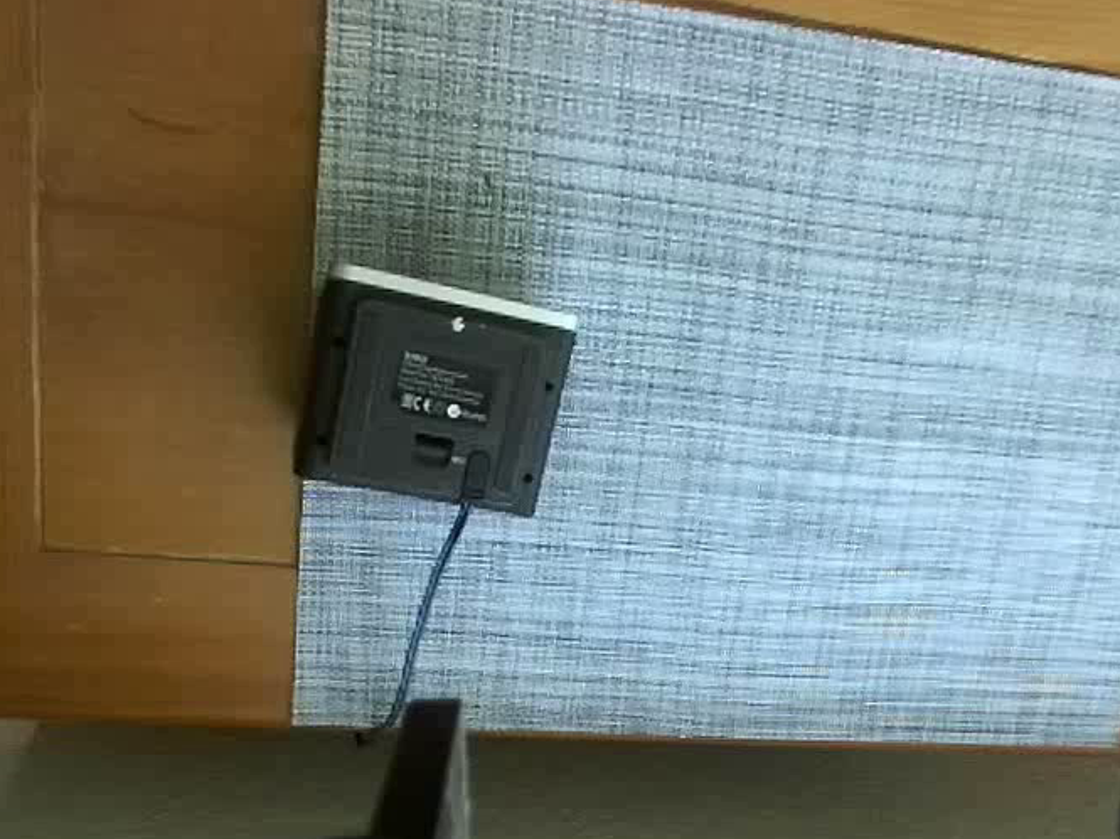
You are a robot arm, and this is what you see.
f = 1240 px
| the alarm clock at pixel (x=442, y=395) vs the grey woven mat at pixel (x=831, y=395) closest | the alarm clock |
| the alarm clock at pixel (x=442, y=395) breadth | 10 cm |
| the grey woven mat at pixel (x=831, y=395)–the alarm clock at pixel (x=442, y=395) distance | 20 cm |
